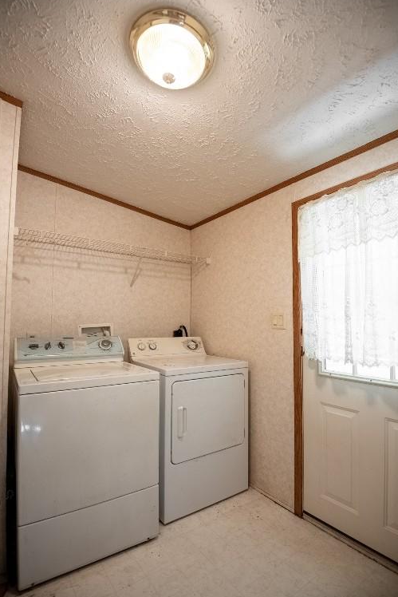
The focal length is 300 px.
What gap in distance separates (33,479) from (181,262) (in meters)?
2.21

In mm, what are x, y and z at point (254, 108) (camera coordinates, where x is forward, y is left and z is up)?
(1529, -285, 971)

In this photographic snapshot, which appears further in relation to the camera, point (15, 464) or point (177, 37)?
point (15, 464)

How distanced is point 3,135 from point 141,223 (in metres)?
1.44

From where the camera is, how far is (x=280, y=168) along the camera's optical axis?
6.86 feet

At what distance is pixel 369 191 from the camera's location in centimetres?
167

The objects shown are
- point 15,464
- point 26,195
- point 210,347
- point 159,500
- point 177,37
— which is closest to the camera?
point 177,37

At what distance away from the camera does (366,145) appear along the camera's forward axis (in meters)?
1.76

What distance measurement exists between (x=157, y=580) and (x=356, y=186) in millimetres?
2374

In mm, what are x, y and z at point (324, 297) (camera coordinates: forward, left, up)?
(1889, -786, 8)

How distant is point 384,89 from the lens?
1.37 meters

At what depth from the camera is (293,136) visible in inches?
68.7

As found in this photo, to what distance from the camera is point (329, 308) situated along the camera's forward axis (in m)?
1.86

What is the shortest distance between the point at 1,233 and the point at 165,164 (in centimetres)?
114

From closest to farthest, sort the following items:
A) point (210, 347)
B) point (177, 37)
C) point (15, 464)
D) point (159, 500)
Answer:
point (177, 37)
point (15, 464)
point (159, 500)
point (210, 347)

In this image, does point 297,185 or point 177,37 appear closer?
point 177,37

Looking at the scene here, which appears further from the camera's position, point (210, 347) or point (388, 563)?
point (210, 347)

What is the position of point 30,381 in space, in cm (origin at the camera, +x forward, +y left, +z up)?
(157, 87, -43)

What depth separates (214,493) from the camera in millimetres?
2183

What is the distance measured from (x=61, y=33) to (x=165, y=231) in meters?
1.98

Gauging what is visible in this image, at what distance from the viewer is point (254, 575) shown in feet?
5.18

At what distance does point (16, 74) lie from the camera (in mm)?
1417

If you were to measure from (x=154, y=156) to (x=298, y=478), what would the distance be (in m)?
2.39
